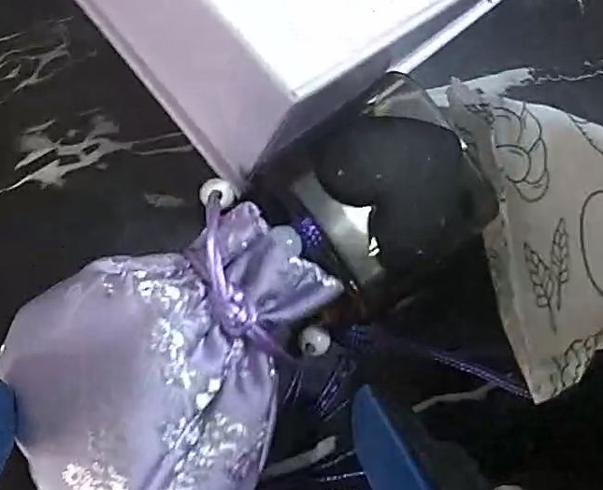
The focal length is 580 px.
[INFO] depth to pixel (367,150): 15.4 cm
[INFO] line length pixel (310,374) to pixel (566,404): 10.0 cm
[INFO] pixel (310,374) depth (from camera): 17.1 cm
